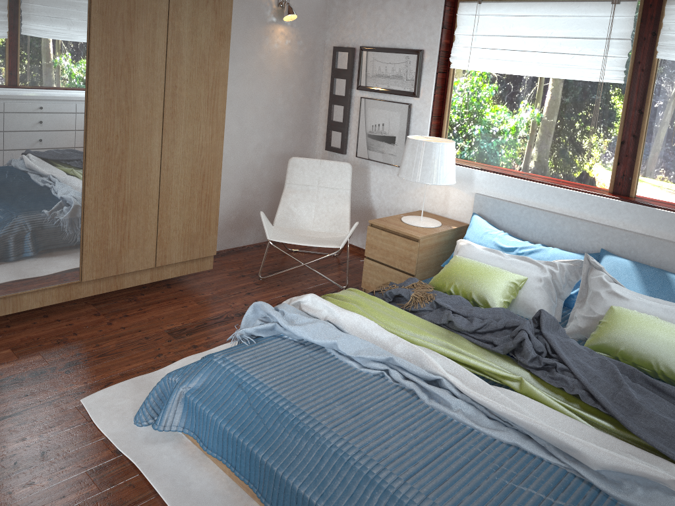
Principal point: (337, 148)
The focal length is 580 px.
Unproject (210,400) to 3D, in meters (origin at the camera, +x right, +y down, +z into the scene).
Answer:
(-0.48, 0.96, 2.20)

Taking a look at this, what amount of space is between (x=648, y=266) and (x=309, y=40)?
304cm

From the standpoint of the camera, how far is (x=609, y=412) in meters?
2.04

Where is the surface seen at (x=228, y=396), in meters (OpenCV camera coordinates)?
(-0.42, 0.95, 2.19)

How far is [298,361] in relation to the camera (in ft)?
7.89

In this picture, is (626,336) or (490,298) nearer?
(626,336)

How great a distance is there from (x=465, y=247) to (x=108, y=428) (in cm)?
218

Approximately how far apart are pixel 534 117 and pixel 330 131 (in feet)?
5.81

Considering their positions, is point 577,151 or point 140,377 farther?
point 577,151

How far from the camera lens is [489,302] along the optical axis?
3040 millimetres

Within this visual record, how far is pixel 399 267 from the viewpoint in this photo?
148 inches

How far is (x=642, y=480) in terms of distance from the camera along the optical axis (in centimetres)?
177

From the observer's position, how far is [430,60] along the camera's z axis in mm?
4282

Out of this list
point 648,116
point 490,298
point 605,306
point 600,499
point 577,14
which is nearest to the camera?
point 600,499

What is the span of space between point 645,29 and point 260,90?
2.73 m

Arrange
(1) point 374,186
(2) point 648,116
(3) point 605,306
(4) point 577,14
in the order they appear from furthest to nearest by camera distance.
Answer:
(1) point 374,186 > (4) point 577,14 > (2) point 648,116 > (3) point 605,306

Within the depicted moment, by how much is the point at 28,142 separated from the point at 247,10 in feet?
6.63

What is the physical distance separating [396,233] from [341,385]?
5.32 ft

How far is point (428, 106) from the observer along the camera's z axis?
14.2 feet

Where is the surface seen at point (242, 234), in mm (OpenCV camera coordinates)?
(-776, 707, 4717)

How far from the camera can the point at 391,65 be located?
4.50m

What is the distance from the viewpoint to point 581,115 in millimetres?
3675
